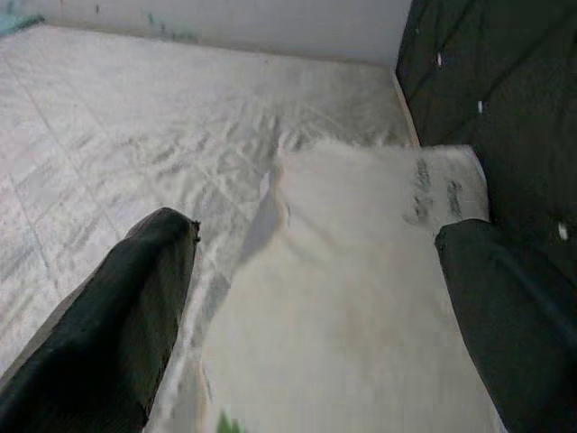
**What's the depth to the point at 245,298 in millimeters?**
~353 millimeters

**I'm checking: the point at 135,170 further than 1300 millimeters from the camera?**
no

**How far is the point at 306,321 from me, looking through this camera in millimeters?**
~302 millimeters

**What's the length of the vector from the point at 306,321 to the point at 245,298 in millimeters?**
~76 millimeters

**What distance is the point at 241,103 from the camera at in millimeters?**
~926 millimeters

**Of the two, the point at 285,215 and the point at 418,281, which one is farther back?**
the point at 285,215

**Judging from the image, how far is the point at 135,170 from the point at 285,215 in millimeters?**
~397 millimeters

